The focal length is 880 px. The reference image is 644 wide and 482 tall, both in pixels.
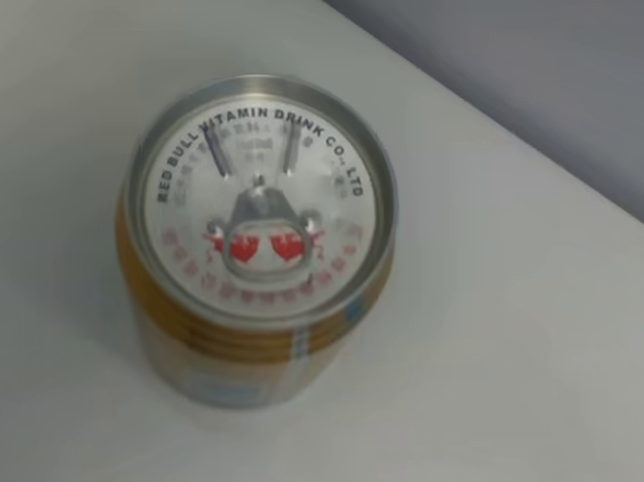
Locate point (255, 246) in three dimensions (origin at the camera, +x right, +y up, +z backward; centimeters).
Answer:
(-1.4, -0.1, -18.7)

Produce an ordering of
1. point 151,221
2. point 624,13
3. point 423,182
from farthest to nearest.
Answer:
point 423,182, point 624,13, point 151,221

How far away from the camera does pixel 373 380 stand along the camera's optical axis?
0.275 m

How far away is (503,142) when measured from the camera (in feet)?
1.018

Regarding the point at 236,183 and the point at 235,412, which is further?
the point at 235,412

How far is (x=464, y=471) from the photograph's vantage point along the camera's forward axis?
10.66 inches

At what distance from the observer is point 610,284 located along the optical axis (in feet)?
0.985

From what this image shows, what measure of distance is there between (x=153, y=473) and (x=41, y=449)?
32 mm

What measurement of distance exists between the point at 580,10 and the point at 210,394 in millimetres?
149

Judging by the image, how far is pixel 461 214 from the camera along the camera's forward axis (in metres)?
0.299

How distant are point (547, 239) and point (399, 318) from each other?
0.060m

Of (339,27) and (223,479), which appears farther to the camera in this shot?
(339,27)

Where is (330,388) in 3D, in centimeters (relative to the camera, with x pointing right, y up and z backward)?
(0.3, -4.5, -27.1)

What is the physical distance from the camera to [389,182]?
0.642 feet

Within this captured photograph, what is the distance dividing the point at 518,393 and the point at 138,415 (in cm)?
11.7

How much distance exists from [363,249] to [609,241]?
0.145m

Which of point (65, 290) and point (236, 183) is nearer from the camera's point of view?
point (236, 183)

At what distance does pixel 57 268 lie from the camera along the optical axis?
0.881 ft

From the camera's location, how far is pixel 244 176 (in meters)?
0.191

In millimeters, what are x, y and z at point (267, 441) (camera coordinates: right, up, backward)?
(-16, -59, -263)

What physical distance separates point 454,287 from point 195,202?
126mm

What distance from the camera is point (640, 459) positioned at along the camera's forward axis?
0.282 meters

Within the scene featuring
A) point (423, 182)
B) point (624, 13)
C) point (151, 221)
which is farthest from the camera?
point (423, 182)
